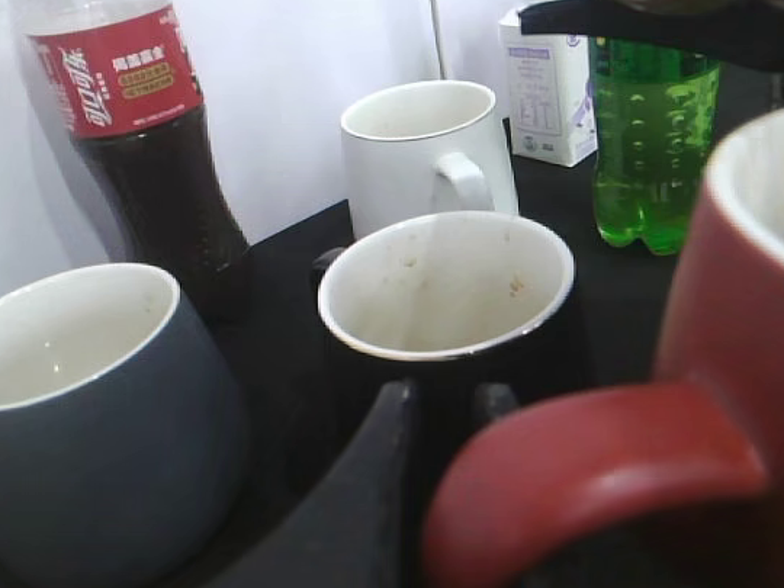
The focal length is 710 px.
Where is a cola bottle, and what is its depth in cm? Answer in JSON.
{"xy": [145, 138], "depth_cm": 30.9}
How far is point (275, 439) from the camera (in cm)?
28.1
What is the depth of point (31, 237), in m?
0.36
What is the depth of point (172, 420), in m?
0.22
